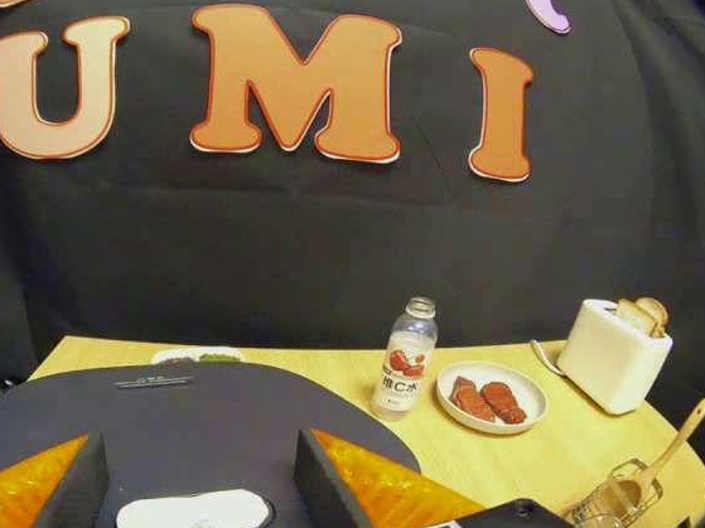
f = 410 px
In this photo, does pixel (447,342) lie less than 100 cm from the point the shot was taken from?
Yes
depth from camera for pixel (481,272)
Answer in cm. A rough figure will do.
Around 82 cm.
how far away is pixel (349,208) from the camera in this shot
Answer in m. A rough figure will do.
About 0.71 m.
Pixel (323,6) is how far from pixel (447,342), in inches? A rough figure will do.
Looks like 30 in.
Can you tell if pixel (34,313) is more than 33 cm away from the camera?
Yes
